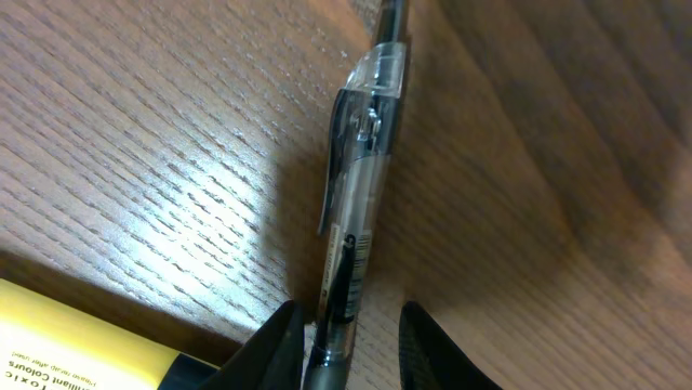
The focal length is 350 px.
Q: Camera-to-surface at (340, 187) range? Give it in meters. Just the number.
A: 0.087
Q: Roughly how far is the surface at (561, 262) from the surface at (340, 187) in the actual scene? Give it in meters. Just the number.
A: 0.067
Q: I want to know how far the surface at (561, 262) is from the camera. Give it in meters. Just the number.
A: 0.099
Q: From this vantage point, how far off is the surface at (266, 93)? Give it in meters. Just the number.
A: 0.084
Q: How far into the scene is the surface at (507, 346), counting from the camera? Give it in meters. Just the number.
A: 0.105
Q: From the camera, how far is the surface at (540, 267)? Give it in meters. Just the number.
A: 0.099
